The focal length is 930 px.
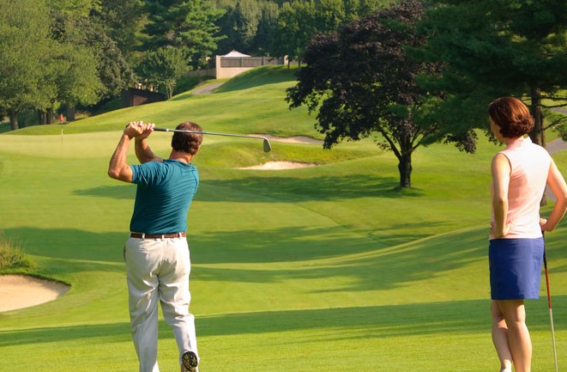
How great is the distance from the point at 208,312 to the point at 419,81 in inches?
791

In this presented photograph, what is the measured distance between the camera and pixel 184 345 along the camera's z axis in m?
7.42

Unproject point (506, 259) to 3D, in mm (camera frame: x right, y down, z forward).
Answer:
(1501, 490, 6272)

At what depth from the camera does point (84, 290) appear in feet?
67.2

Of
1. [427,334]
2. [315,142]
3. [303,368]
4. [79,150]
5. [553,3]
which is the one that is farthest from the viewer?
[315,142]

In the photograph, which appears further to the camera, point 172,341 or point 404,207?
point 404,207

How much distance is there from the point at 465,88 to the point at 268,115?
36.0m

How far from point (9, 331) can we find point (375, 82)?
96.0 ft

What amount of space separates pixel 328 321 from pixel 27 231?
20.4 meters

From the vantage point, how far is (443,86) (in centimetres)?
3463

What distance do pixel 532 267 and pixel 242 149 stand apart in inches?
1810

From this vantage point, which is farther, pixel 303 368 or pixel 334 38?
pixel 334 38

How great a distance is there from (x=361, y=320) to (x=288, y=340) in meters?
2.21

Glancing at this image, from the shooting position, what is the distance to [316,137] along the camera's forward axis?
6116cm

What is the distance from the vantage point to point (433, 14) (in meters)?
35.1

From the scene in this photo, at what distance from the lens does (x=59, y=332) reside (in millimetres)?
13569

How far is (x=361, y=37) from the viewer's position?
4243 centimetres

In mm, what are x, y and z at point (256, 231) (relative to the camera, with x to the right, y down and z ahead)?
(-998, 1650, 33696)

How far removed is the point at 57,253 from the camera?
2819cm

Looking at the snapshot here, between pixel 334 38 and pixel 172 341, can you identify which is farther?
pixel 334 38

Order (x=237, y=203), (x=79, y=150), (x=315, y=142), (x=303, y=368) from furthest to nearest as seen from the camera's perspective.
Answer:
(x=315, y=142) > (x=79, y=150) > (x=237, y=203) > (x=303, y=368)

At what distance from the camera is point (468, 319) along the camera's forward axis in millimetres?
12478

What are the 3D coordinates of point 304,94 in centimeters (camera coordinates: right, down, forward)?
(103, -440, 4433)
